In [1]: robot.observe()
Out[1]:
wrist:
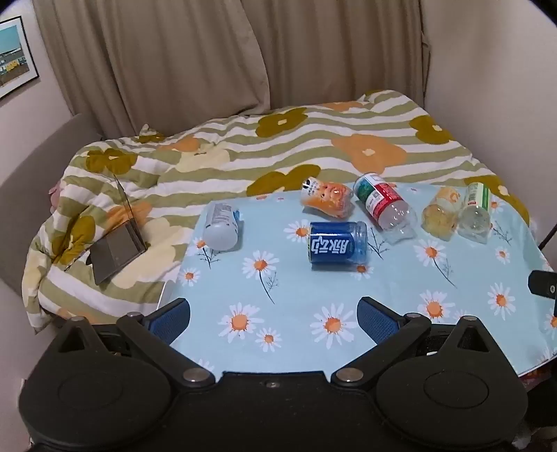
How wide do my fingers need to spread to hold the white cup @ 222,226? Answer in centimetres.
5.7 cm
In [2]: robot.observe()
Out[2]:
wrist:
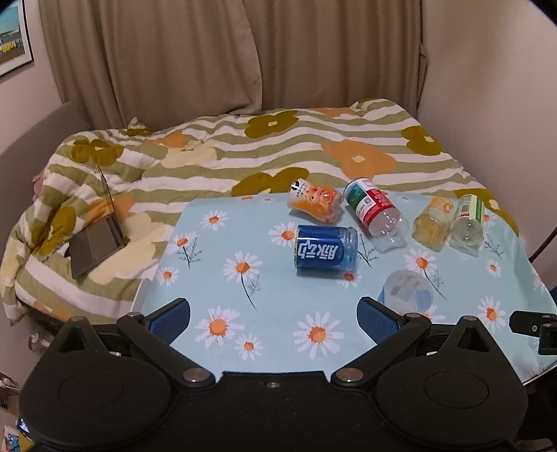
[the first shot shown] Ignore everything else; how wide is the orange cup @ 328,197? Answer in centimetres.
5.5 cm
